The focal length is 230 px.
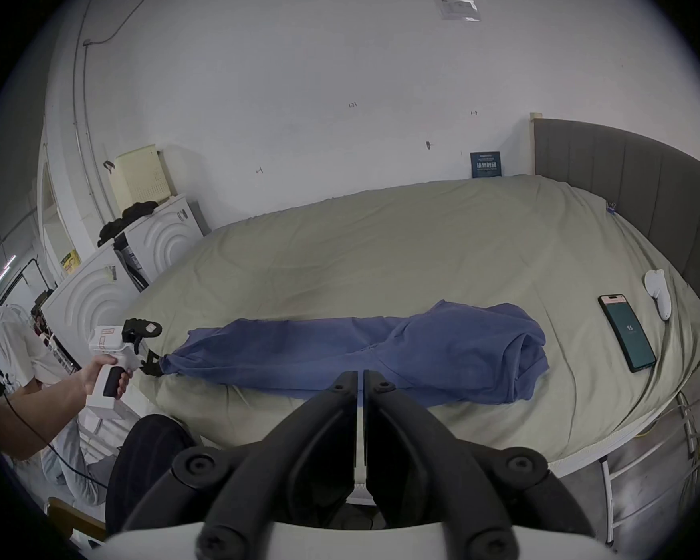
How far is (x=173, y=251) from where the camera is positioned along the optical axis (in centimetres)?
115.9

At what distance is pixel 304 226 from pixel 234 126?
91.1 centimetres

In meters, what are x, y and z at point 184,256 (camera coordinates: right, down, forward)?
(-0.927, -0.130, 1.048)

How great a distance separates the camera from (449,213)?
63.1 cm

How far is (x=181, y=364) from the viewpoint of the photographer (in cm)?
32.9

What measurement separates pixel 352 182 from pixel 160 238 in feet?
3.986

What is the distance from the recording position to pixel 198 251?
1034 mm

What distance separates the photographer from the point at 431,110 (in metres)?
0.875

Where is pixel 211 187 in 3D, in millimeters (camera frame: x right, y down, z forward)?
(-976, -643, 1321)

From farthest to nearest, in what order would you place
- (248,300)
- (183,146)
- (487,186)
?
(183,146), (487,186), (248,300)

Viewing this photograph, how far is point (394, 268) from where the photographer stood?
1.556 ft

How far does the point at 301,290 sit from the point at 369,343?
0.768ft

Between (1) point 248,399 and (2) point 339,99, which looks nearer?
(1) point 248,399

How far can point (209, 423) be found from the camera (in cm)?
26.7

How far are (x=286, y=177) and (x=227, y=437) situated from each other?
1.293 meters

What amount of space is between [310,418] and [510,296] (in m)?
0.383

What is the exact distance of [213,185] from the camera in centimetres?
130.8

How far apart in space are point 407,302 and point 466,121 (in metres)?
1.085

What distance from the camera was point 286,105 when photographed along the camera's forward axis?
3.153 ft

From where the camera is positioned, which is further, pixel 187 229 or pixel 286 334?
pixel 187 229

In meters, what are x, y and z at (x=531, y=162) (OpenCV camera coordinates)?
(0.980, -0.642, 0.856)

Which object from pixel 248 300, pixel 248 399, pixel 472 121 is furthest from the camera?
pixel 472 121

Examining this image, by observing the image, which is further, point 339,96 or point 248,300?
point 339,96
